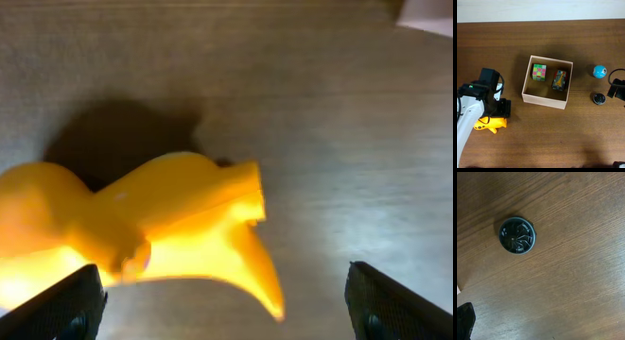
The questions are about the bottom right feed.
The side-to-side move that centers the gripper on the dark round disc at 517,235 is 0.042 meters to the left.
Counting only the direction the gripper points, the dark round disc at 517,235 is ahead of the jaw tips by 0.130 meters.
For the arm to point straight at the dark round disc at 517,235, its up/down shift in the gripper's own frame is 0.009 meters up.
